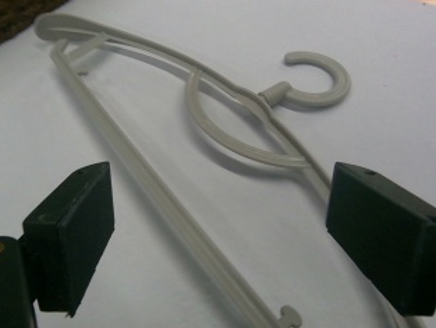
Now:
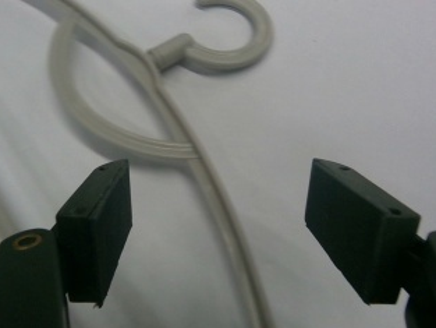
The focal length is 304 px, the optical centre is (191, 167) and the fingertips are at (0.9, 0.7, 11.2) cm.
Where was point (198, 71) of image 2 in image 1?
[295, 109]
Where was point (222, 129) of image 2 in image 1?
[323, 148]
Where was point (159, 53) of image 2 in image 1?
[268, 95]
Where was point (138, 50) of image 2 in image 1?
[252, 93]
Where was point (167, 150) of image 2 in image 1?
[285, 160]
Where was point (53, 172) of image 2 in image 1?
[190, 181]
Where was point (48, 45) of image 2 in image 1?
[177, 95]
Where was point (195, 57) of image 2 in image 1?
[294, 98]
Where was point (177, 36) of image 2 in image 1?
[278, 84]
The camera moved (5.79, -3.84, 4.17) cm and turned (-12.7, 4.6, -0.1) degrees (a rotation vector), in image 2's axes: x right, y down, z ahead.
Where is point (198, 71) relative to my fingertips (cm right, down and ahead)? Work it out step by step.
Same point in image 1: (295, 109)
Lens distortion: small
With the camera's turn undone = (295, 109) rotated by (12.7, -4.6, 0.1) degrees = (275, 37)
Shift in x = 275 - 198 = 77 px
Pixels from centre = 275 - 191 = 84 px
Depth = (focal length · move right - pixels from centre · move ahead) / shift = (304 · 5.79 - 84 · 4.17) / 77 = (1760.16 - 350.28) / 77 = 1409.88 / 77 = 18.3 cm
Right of the camera = (x - centre x) · depth / focal length = (198 - 191) · 18.3 / 304 = 0.4 cm
Down from the camera = (y - centre y) · depth / focal length = (71 - 167) · 18.3 / 304 = -5.8 cm
From the fingertips = (right, down, depth) - fingertips = (0.4, -5.8, 18.3) - (0.9, 0.7, 11.2) = (-0.5, -6.5, 7.1) cm
Is that point where the fingertips would close? no
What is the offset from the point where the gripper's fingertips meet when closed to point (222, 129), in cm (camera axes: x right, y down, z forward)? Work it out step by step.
Same point in image 1: (323, 148)
Lens distortion: small
With the camera's turn undone = (323, 148) rotated by (12.7, -4.6, 0.1) degrees = (299, 80)
Shift in x = 299 - 222 = 77 px
Pixels from centre = 299 - 191 = 108 px
Depth = (focal length · move right - pixels from centre · move ahead) / shift = (304 · 5.79 - 108 · 4.17) / 77 = (1760.16 - 450.36) / 77 = 1309.8 / 77 = 17.0 cm
Right of the camera = (x - centre x) · depth / focal length = (222 - 191) · 17.0 / 304 = 1.7 cm
Down from the camera = (y - centre y) · depth / focal length = (129 - 167) · 17.0 / 304 = -2.1 cm
From the fingertips = (right, down, depth) - fingertips = (1.7, -2.1, 17.0) - (0.9, 0.7, 11.2) = (0.8, -2.8, 5.8) cm
Is that point where the fingertips would close? no
